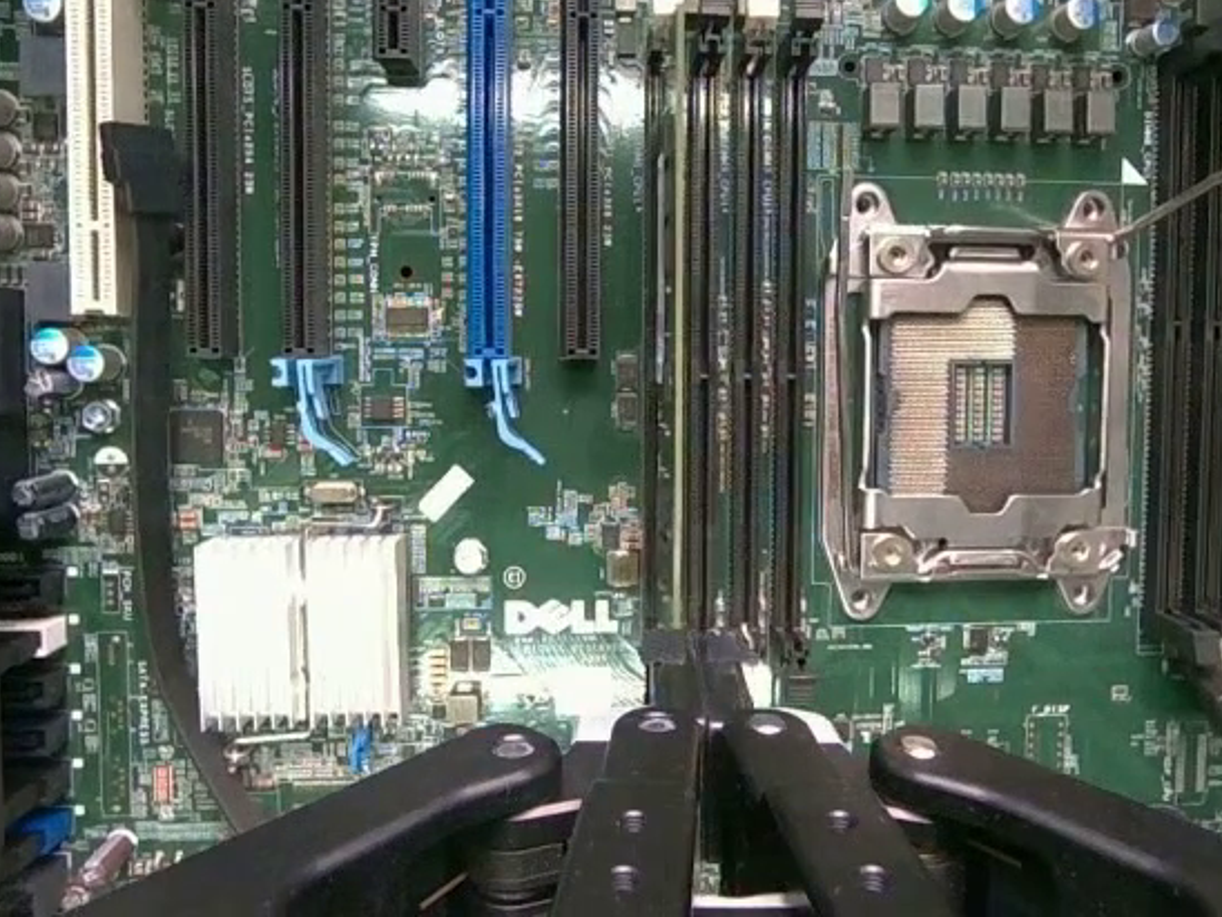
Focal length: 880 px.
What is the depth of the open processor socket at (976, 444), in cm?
20.8
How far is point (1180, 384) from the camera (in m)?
0.21
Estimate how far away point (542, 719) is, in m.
0.21
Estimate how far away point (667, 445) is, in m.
0.20
